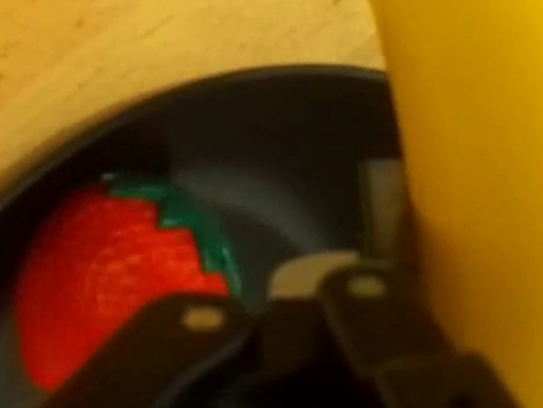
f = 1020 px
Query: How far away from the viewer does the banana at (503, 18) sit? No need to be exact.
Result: It's roughly 13 centimeters from the lens.
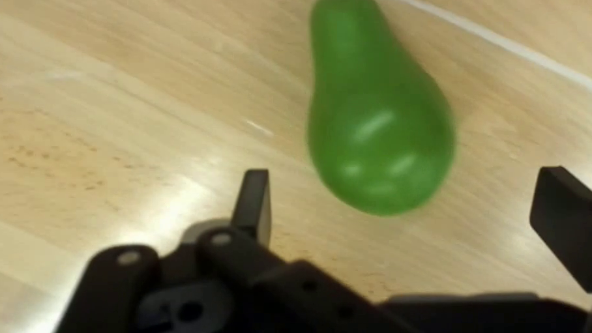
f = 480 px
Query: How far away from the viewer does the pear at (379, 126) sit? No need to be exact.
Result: It's roughly 18 centimeters from the lens.
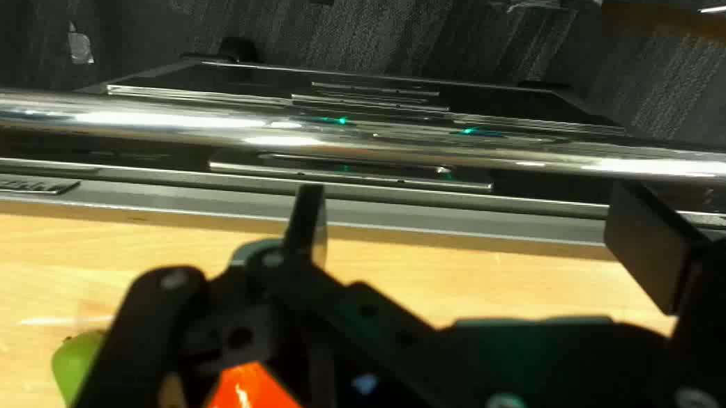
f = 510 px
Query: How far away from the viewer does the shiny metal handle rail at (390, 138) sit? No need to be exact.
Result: It's roughly 31 centimeters from the lens.
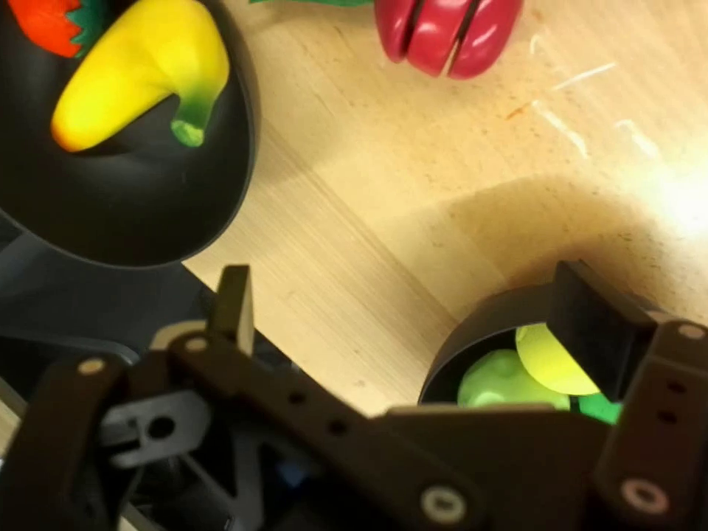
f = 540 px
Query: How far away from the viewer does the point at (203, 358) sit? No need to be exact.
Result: It's roughly 10 centimeters from the lens.
